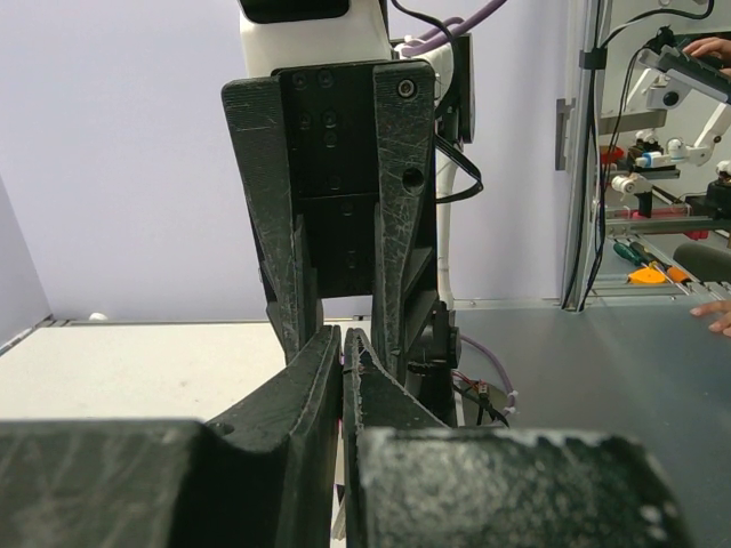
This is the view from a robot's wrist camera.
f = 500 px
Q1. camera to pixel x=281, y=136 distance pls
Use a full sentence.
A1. The distance between the camera and pixel x=281, y=136 comes out to 18.1 centimeters.

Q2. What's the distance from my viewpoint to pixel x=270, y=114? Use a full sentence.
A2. Looking through the camera, pixel x=270, y=114 is about 17.9 centimeters away.

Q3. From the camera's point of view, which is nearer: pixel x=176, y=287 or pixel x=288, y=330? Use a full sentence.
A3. Between pixel x=176, y=287 and pixel x=288, y=330, the one that comes first in depth is pixel x=288, y=330.

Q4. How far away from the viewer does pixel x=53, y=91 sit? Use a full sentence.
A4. The camera is separated from pixel x=53, y=91 by 84.4 centimeters.

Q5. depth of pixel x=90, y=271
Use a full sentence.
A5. Measured from the camera, pixel x=90, y=271 is 97.9 centimeters away.

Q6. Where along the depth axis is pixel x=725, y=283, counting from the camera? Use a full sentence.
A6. The distance from the camera to pixel x=725, y=283 is 89.6 centimeters.

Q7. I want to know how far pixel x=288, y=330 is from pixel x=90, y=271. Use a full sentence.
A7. The distance separating pixel x=288, y=330 and pixel x=90, y=271 is roughly 95.8 centimeters.

